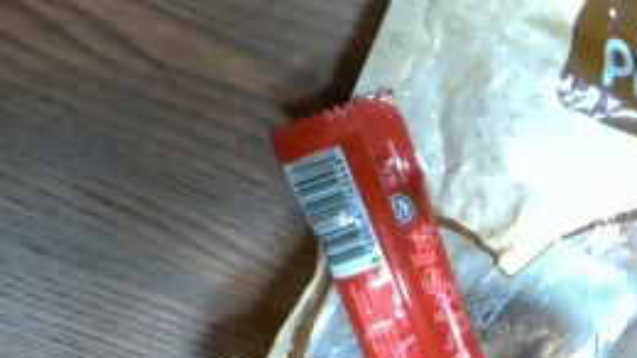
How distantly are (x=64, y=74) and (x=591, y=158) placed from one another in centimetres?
13.7

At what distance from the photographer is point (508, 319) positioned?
22.3 centimetres

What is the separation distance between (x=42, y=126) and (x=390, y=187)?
9.6 cm

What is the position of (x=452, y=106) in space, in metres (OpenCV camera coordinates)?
(0.033, -0.018, 0.202)

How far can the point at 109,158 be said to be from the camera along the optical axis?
21.9 centimetres

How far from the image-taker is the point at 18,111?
0.211m

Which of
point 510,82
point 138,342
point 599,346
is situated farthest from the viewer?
point 138,342

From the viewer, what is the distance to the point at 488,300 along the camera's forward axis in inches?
8.73

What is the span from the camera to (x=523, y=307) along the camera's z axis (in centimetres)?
22.1

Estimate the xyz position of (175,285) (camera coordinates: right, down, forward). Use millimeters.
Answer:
(-43, 31, 235)

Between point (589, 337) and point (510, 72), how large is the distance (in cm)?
7.4

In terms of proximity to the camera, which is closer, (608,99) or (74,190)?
(608,99)

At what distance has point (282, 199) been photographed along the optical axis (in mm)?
228

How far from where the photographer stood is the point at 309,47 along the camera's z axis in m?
0.213

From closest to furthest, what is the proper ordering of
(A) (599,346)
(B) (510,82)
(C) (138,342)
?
(B) (510,82), (A) (599,346), (C) (138,342)

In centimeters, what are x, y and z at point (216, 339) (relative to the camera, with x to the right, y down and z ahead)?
(-3.1, 4.8, 24.3)

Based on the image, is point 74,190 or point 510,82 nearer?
point 510,82

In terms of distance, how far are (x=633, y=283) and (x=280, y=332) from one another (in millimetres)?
93

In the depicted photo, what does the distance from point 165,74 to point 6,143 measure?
49 millimetres

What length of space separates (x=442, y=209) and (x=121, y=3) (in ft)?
0.326

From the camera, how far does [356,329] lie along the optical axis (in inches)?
8.32

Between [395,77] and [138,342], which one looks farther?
[138,342]

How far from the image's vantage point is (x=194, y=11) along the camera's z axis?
0.676ft
